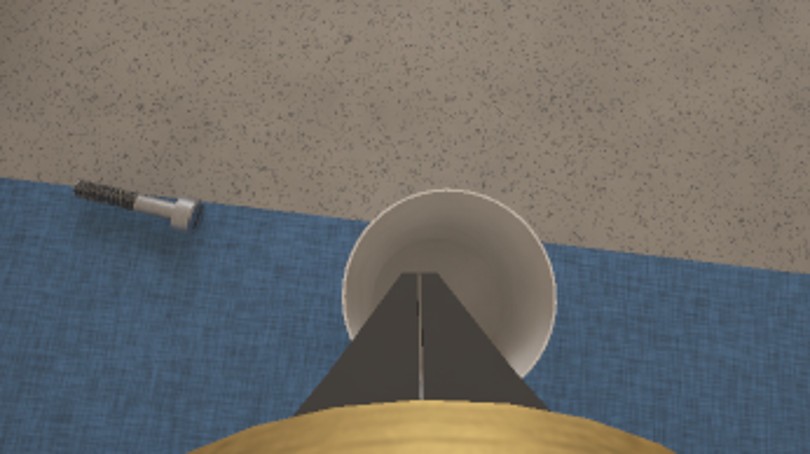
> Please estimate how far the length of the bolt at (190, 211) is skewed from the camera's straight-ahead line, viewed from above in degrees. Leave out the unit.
79
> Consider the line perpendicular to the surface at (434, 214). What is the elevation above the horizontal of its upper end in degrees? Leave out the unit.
4
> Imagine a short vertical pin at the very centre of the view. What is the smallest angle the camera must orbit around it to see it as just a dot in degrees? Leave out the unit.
10
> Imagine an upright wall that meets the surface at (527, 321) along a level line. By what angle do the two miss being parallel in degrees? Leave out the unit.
4
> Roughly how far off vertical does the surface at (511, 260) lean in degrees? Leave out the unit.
5
